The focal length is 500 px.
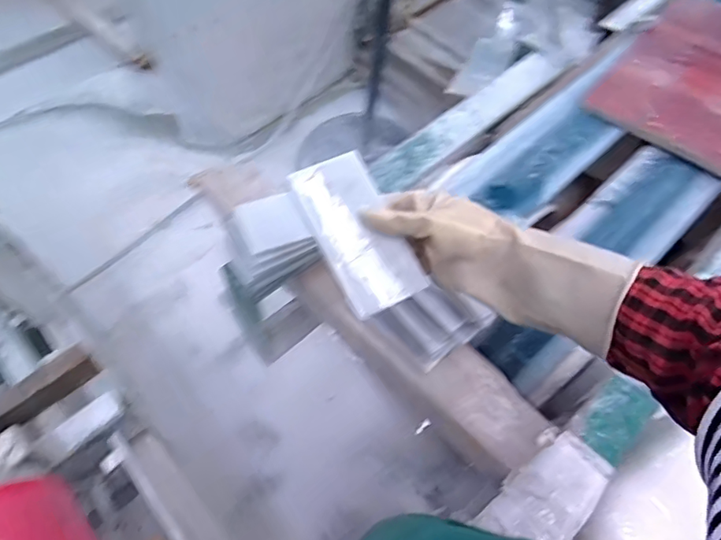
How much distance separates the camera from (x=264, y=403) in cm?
121.1

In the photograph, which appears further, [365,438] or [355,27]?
[355,27]

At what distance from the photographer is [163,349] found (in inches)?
49.74

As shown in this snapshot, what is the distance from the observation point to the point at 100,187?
1.72 meters

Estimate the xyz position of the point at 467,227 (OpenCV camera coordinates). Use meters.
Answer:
(0.092, -0.037, 0.434)

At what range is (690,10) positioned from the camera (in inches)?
35.33

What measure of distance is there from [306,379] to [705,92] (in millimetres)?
964

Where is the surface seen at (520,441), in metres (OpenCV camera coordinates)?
(0.198, 0.214, 0.628)

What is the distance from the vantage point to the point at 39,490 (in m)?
0.56

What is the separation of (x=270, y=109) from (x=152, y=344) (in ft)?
2.82

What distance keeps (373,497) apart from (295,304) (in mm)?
623

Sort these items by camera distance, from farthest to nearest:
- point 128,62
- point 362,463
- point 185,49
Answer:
point 128,62, point 185,49, point 362,463

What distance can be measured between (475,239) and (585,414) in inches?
11.22

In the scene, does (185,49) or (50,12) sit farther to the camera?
(50,12)

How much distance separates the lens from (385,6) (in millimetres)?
1209

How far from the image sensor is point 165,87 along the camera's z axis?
171.0 cm

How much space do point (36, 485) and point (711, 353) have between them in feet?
2.19

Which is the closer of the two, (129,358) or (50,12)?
(129,358)

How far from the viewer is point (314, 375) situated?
122.3 centimetres

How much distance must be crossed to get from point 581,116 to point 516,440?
465mm

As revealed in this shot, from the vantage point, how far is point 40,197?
5.531 ft

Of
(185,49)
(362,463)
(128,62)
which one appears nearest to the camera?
(362,463)

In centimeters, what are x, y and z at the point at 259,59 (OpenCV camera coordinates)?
(-31.6, -65.8, 155.7)
